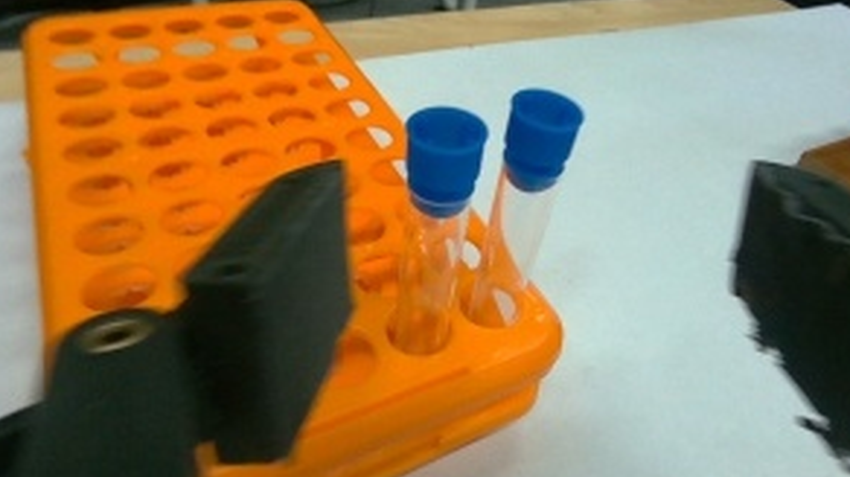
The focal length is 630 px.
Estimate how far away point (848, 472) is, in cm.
20.8
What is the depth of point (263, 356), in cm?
6.9
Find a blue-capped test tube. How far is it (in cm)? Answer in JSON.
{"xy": [548, 117], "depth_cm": 13.7}
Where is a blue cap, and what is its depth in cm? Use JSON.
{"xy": [446, 129], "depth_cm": 12.8}
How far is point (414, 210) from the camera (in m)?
0.138
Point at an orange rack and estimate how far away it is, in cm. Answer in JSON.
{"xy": [193, 100], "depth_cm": 24.4}
